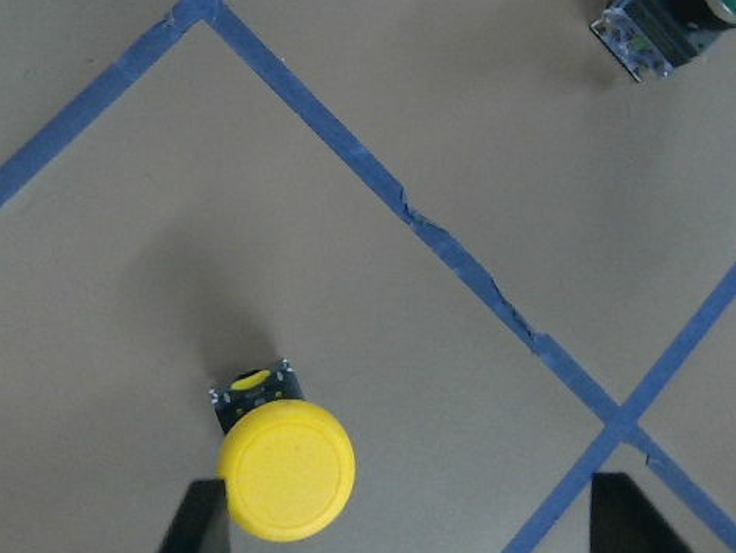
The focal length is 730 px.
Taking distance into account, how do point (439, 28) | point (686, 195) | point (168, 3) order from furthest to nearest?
point (686, 195) > point (439, 28) > point (168, 3)

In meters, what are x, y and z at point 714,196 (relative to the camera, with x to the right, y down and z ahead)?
(0.149, -0.034, 0.314)

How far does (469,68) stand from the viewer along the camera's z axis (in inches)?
11.39

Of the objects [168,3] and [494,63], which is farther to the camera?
[494,63]

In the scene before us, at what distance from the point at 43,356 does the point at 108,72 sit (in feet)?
0.34

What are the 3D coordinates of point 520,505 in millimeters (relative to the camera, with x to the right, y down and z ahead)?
(62, 92, 301)

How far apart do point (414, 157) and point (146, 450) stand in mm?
149

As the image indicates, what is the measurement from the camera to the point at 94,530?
0.867 feet

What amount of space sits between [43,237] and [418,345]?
0.14 metres

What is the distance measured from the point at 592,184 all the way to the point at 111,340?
199 millimetres

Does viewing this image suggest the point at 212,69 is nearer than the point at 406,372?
Yes

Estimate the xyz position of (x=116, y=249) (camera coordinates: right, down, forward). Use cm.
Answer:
(-9.1, -1.0, 26.2)

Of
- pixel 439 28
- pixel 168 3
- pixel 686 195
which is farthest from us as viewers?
pixel 686 195

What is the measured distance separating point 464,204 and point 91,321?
5.83 inches

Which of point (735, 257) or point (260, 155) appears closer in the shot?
point (260, 155)

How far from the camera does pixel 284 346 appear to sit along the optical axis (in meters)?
0.28

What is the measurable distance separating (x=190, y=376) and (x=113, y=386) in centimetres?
2.7

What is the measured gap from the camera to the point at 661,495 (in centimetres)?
31.5

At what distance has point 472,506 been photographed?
11.66 inches

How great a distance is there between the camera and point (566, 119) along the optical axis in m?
0.30

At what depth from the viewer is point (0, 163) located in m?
0.25

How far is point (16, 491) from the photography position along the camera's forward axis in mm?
258

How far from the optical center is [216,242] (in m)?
0.27
